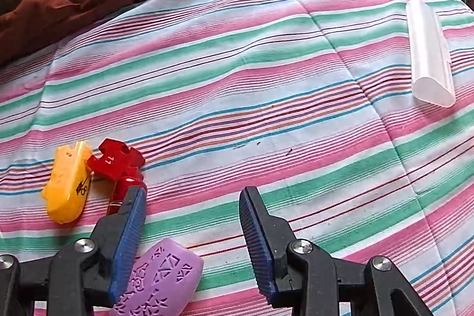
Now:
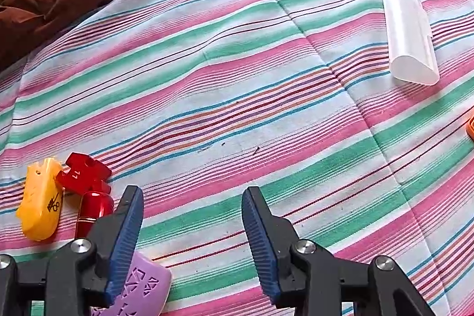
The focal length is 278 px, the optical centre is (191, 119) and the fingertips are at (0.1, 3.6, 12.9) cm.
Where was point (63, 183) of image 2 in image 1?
[93, 168]
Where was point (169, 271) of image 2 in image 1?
[202, 259]
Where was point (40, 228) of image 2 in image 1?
[66, 210]
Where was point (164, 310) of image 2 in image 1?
[191, 300]
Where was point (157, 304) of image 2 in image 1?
[187, 293]
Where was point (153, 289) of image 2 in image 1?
[186, 276]
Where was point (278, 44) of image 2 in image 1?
[311, 56]
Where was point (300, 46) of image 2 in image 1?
[331, 60]
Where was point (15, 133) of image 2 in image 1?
[43, 115]
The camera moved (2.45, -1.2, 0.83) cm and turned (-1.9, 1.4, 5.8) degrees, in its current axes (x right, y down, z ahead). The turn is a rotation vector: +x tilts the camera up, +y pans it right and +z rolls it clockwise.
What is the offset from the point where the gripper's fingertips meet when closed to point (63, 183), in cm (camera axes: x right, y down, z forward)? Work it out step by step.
In image 1: (93, 168)
Lens distortion: too large to triangulate
Depth by eye ≈ 20.2 cm
Right of the camera ≈ -10.3 cm
Down from the camera ≈ 5.2 cm
Offset = (right, down, depth) − fingertips = (-10.3, 5.2, 20.2) − (0.1, 3.6, 12.9) = (-10.4, 1.6, 7.3) cm
Is that point where the fingertips would close? no
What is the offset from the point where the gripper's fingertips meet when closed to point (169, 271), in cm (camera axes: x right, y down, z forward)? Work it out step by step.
In image 1: (202, 259)
Lens distortion: too large to triangulate
Depth by eye ≈ 14.8 cm
Right of the camera ≈ -1.3 cm
Down from the camera ≈ 9.0 cm
Offset = (right, down, depth) − fingertips = (-1.3, 9.0, 14.8) − (0.1, 3.6, 12.9) = (-1.4, 5.4, 1.9) cm
Is that point where the fingertips would close? no
